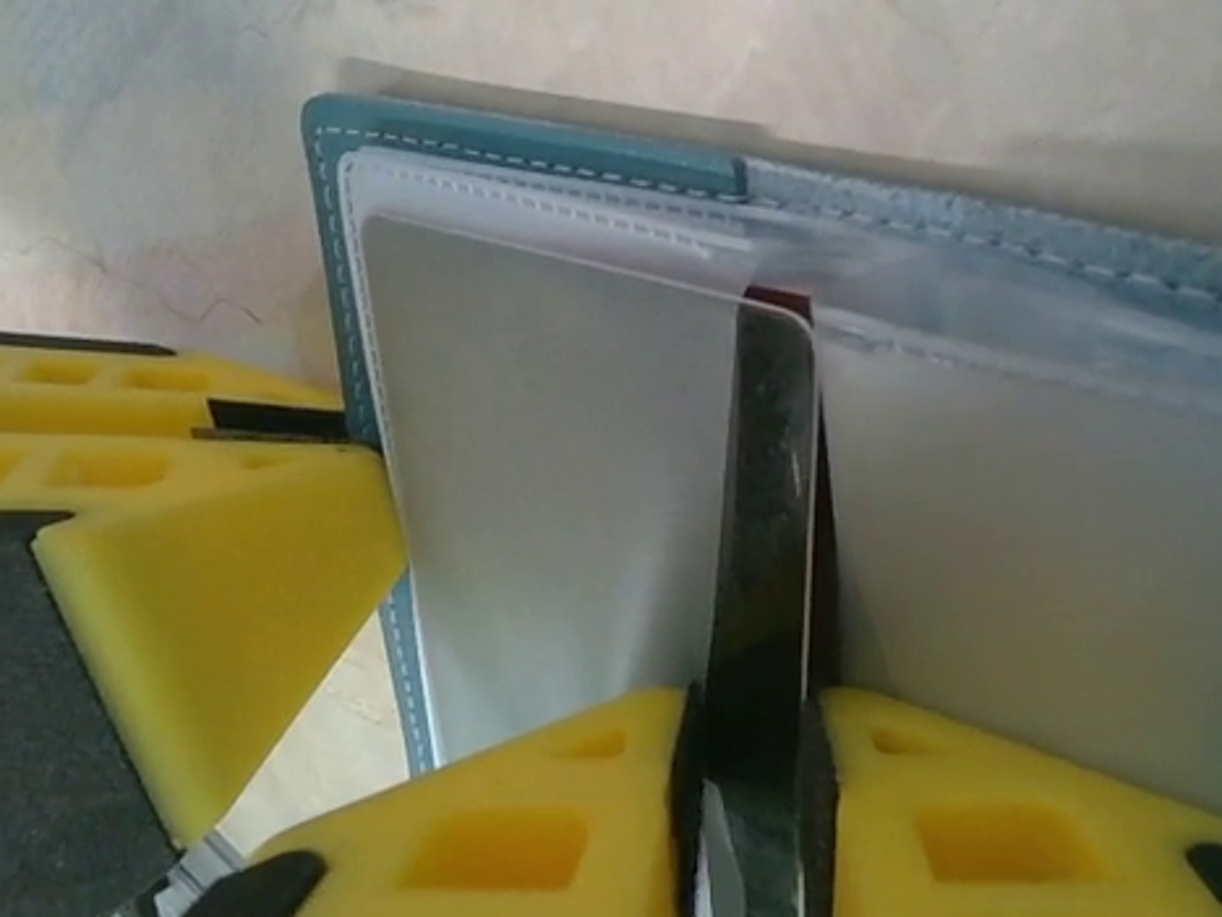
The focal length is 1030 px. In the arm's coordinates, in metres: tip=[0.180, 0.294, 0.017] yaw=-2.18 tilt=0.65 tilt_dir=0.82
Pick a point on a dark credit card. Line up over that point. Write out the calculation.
Dark credit card: at (766, 482)
Going straight down, the gripper lands at: (751, 737)
Offset right in the picture ≈ 0.001 m
Offset up in the picture ≈ 0.026 m
Picture right, in the arm's axes = (cos(yaw), sin(yaw)) = (cos(-2.18), sin(-2.18)) = (-0.572, -0.820)
Picture up, in the arm's axes = (-sin(yaw), cos(yaw)) = (0.820, -0.572)
Move = offset right × picture right + offset up × picture up = 0.001 × (-0.572, -0.820) + 0.026 × (0.820, -0.572) = (0.021, -0.016) m
Target = tip + move = (0.180, 0.294) + (0.021, -0.016) = (0.201, 0.278) m
Distance to move = √(0.021² + (-0.016)²) = 0.026 m
Lined up before moving (within 0.02 m)? 0.026 ≥ 0.02, so no
